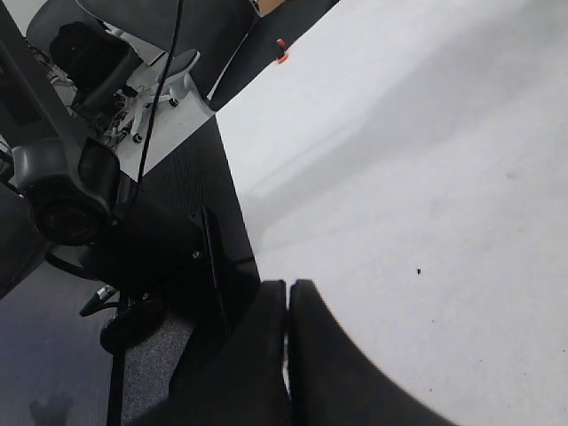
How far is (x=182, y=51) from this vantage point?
1.36m

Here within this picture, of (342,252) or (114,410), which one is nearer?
(342,252)

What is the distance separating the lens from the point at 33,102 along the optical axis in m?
0.31

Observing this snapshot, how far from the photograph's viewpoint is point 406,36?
0.43 metres

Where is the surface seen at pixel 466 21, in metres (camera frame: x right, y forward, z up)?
(0.156, 0.387, 0.151)

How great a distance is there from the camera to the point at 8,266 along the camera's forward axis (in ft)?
5.30

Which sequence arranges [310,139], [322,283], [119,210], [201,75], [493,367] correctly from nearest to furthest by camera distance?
[493,367] < [322,283] < [119,210] < [310,139] < [201,75]

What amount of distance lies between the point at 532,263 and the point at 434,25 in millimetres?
262

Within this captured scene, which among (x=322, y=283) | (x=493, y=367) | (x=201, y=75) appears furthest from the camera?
(x=201, y=75)

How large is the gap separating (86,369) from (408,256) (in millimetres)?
360

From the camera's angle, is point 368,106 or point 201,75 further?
point 201,75

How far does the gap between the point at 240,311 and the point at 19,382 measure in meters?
0.36

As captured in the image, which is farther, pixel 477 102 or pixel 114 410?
pixel 114 410

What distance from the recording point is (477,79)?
0.34 m

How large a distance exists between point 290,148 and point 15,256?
1579mm

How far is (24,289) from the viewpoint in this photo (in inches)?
27.23

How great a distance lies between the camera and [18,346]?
589 millimetres

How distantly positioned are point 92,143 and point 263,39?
114.6 centimetres

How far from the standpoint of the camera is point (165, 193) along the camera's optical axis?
576 millimetres

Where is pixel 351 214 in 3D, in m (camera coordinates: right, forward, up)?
(0.049, 0.343, -0.017)

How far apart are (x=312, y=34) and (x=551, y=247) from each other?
41.4 centimetres

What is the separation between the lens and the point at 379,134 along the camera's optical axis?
1.230 feet

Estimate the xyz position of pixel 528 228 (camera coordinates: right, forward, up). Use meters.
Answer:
(0.137, 0.251, -0.020)
